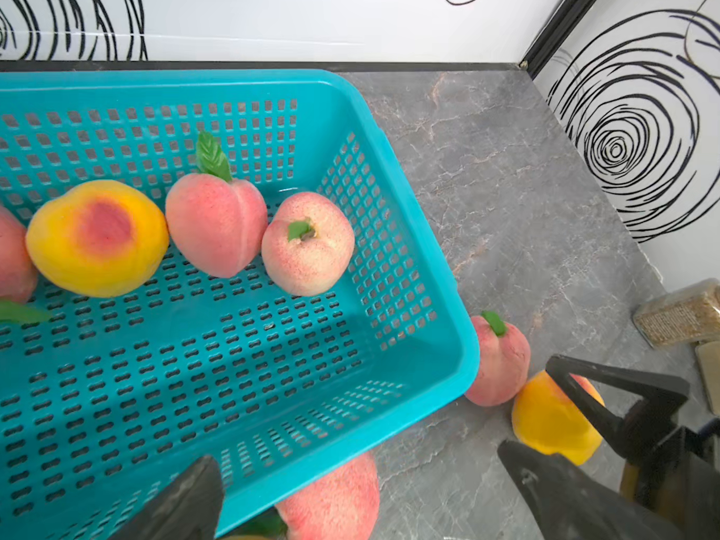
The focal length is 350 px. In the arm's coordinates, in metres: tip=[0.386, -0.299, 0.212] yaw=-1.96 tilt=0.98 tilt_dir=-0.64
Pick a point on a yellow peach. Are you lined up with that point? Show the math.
Yellow peach: pixel (549, 425)
Where the gripper would land, going straight down: (308, 465)
Gap right in the image ≈ 0.211 m
Gap up in the image ≈ 0.027 m
Image right, in the arm's axes = (cos(yaw), sin(yaw)) = (cos(-1.96), sin(-1.96)) = (-0.379, -0.925)
Image up, in the arm's axes = (-sin(yaw), cos(yaw)) = (0.925, -0.379)
Move = gap right * image right + gap up * image up = 0.211 * (-0.379, -0.925) + 0.027 * (0.925, -0.379) = (-0.055, -0.205) m
Target = tip + move = (0.386, -0.299) + (-0.055, -0.205) = (0.331, -0.504) m
Length of the move = sqrt((-0.055)^2 + (-0.205)^2) = 0.212 m
Lined up (within 0.02 m)? 0.212 >= 0.02, so no
